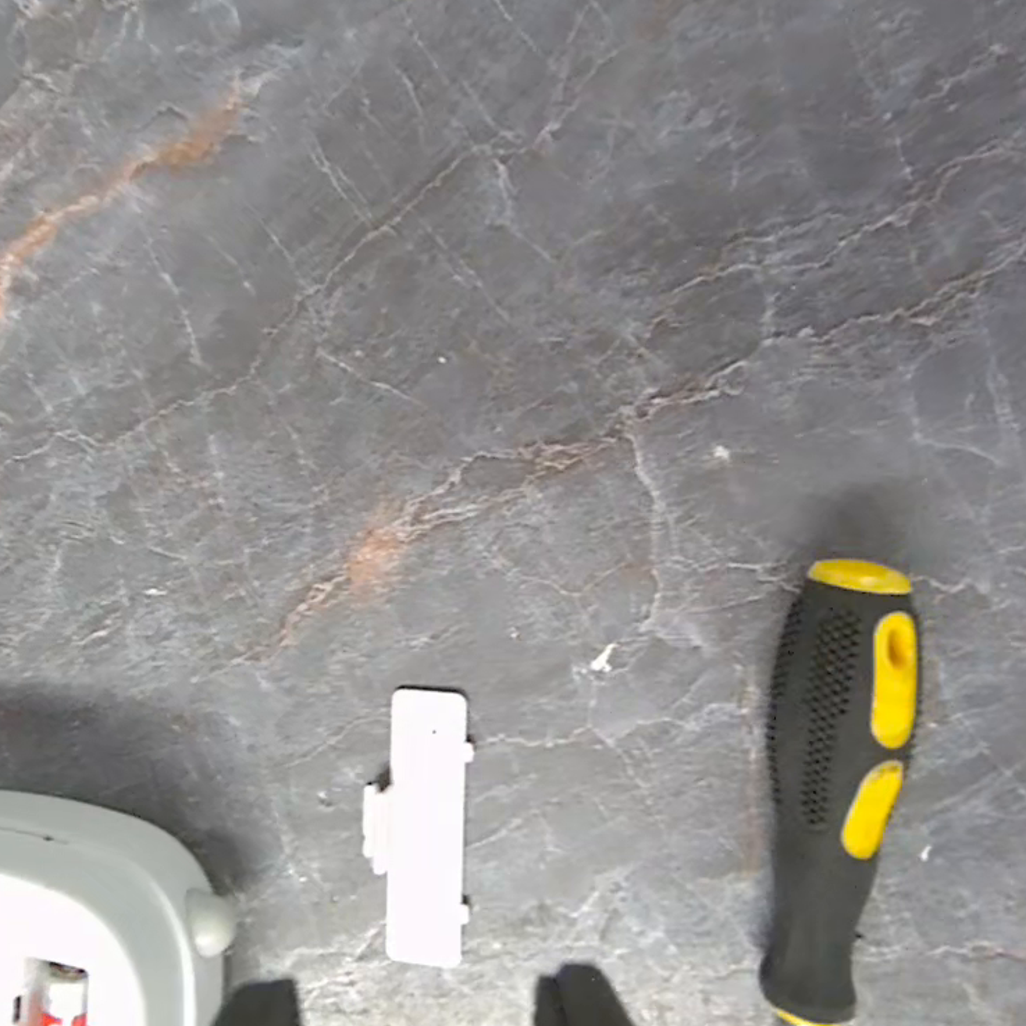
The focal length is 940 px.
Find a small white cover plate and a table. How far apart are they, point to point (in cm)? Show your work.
Small white cover plate: pixel (427, 825), depth ≈ 21.0 cm
Table: pixel (402, 148), depth ≈ 21.0 cm
Offset across the image ≈ 14.2 cm
Depth offset = 21.0 - 21.0 = 0.0 cm
Straight-line distance = √(offset across the image² + depth offset²) = √(14.2² + 0.0²) = 14.2 cm
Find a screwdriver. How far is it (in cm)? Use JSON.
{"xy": [829, 811], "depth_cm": 17.4}
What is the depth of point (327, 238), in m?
0.21
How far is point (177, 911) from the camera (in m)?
0.20
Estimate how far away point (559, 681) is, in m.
0.20
